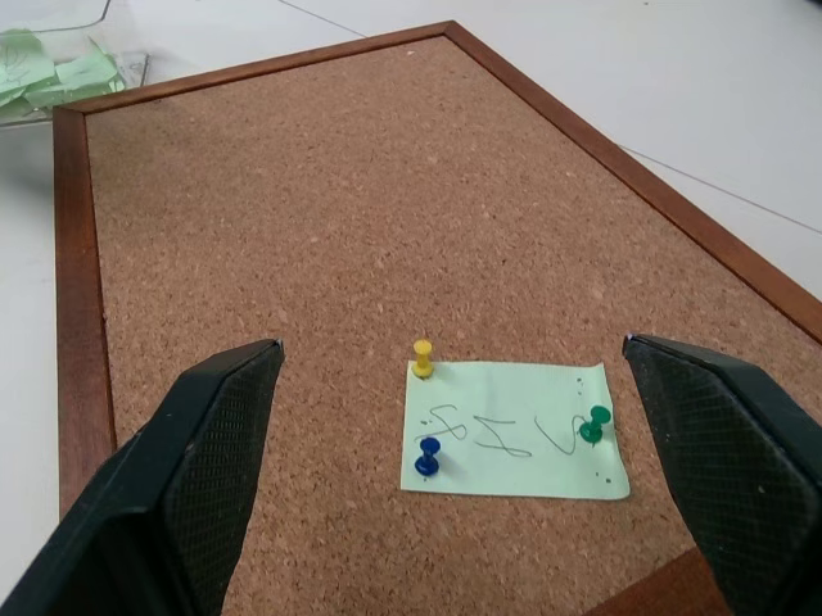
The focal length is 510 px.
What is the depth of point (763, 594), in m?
0.065
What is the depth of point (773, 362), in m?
0.195
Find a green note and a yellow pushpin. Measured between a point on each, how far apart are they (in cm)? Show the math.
Green note: at (513, 445), depth ≈ 17.4 cm
Yellow pushpin: at (421, 357), depth ≈ 18.5 cm
Offset in the image plane ≈ 4.3 cm
Depth offset = 18.5 - 17.4 = 1.1 cm
Total distance = √(offset in the image plane² + depth offset²) = √(4.3² + 1.1²) = 4.4 cm
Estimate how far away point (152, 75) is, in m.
0.365
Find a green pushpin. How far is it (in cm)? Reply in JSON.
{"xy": [592, 424], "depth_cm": 17.2}
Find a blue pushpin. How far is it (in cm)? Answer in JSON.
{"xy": [427, 456], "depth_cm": 16.8}
